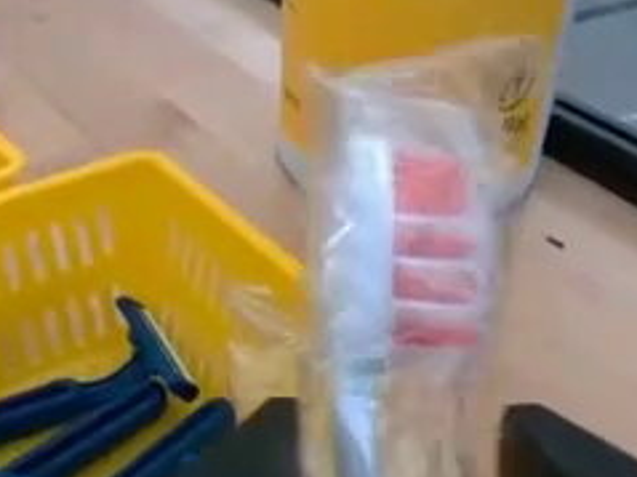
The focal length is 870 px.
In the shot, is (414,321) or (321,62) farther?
(321,62)

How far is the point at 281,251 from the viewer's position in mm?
206

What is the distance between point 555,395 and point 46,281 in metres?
0.144

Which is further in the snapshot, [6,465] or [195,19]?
[195,19]

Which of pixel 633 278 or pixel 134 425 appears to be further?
pixel 633 278

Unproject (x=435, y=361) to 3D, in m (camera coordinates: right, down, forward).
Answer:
(0.015, 0.016, 0.113)

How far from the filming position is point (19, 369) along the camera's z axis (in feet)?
0.780

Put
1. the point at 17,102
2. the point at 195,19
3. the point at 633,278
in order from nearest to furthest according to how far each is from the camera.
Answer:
the point at 633,278, the point at 17,102, the point at 195,19

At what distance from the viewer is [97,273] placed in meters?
0.242

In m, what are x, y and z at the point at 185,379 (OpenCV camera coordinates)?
(-0.035, 0.038, 0.226)

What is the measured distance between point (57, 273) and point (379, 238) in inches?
5.50

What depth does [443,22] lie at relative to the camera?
0.898 feet

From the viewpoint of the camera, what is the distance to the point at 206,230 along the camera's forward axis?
22.3 centimetres

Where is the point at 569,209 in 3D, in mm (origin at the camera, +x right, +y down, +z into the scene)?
(92, -10, 319)

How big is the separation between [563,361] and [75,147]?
0.215 meters

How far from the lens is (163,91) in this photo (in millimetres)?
407

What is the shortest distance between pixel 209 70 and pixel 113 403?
24.2cm

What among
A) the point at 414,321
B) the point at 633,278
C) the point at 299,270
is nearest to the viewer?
the point at 414,321

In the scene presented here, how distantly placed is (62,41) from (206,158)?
145 mm

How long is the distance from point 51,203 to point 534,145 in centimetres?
17.7

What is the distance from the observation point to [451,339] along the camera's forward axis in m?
0.114

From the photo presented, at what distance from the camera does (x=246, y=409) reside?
0.206 meters

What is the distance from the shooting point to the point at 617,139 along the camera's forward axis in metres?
0.346
